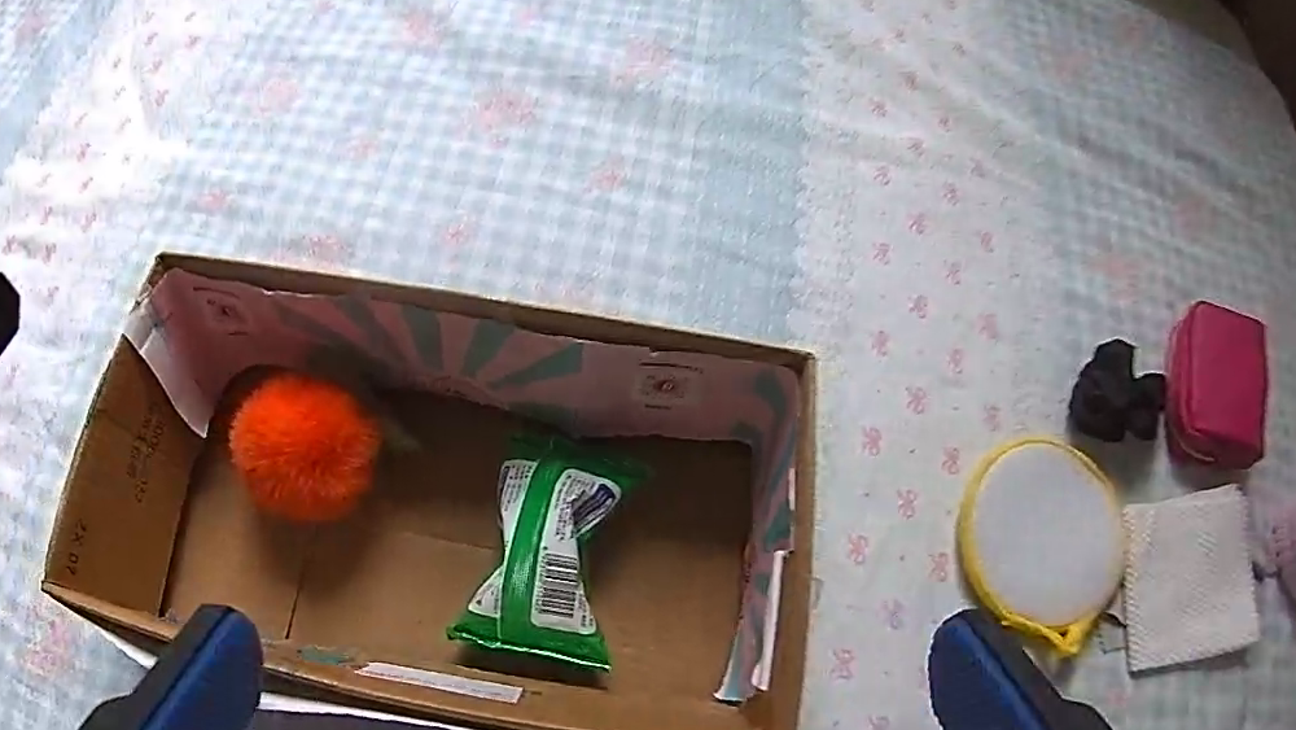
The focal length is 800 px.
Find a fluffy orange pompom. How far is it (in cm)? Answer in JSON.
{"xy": [306, 464], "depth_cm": 35.0}
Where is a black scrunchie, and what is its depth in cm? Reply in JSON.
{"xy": [1116, 389], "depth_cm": 37.9}
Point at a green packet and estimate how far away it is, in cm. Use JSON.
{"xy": [550, 562], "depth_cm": 34.7}
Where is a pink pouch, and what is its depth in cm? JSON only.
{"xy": [1220, 383], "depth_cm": 37.9}
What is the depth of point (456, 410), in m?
0.417
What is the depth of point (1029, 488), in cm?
40.0
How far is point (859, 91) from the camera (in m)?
0.513
